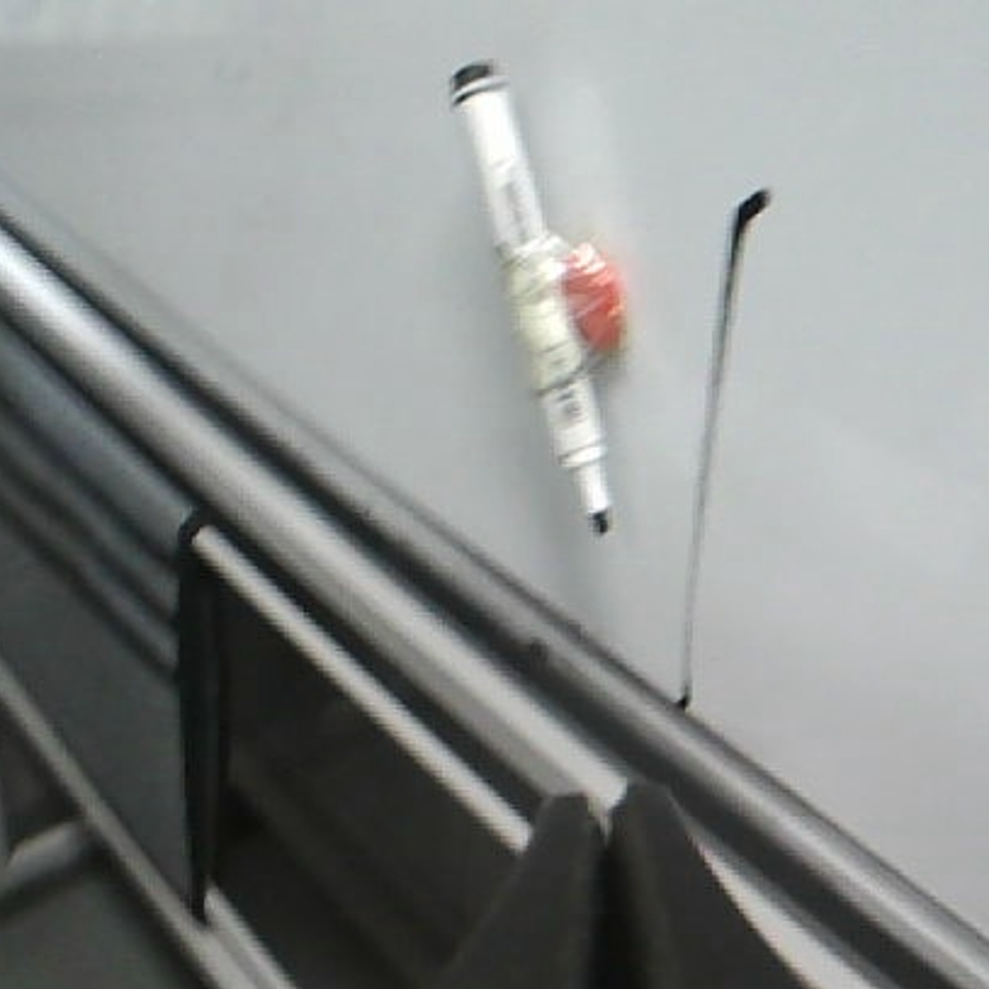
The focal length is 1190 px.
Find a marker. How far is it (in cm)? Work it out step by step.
Pixel: (535, 256)
Edges: (478, 64), (609, 525)
Apparent size = sqrt((609 - 478)^2 + (525 - 64)^2) = 479 px
Actual size ≈ 13.5 cm
Distance = focal length * actual size / apparent size = 1190 * 13.5 / 479 = 33.5 cm
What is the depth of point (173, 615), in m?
0.650
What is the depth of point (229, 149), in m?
0.477
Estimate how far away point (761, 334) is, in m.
0.312
